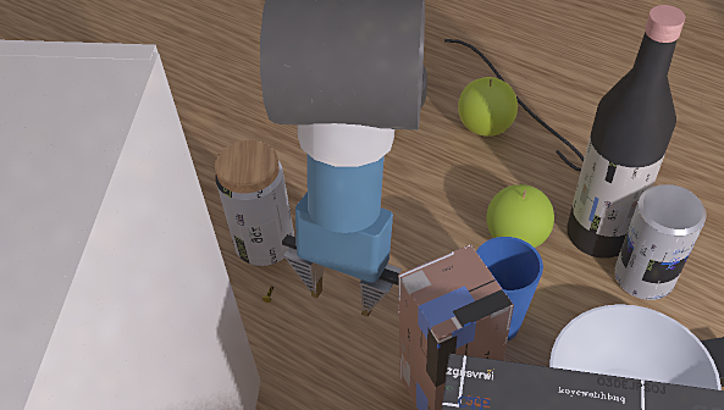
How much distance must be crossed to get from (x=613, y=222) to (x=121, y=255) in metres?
0.564

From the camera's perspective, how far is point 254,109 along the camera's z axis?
1.065 m

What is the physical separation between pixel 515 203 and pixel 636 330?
0.183 meters

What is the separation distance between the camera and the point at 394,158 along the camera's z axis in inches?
39.26

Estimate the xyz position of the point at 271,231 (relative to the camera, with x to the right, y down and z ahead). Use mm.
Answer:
(-96, 28, 851)

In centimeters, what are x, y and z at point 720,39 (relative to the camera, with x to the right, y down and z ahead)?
(51.3, -23.6, 112.0)

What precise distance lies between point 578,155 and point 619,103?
0.248 meters

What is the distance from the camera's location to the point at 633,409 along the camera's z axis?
45.8 centimetres

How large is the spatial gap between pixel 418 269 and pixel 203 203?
18.8 cm

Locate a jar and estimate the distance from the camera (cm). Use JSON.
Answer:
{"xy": [254, 200], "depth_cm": 80.6}

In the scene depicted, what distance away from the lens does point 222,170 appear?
805 millimetres

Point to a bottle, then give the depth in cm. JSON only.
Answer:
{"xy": [626, 142], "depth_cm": 74.6}

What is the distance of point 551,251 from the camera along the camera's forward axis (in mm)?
892

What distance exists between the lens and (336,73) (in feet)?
1.742

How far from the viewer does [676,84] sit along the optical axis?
1063mm

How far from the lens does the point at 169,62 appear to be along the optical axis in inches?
44.63
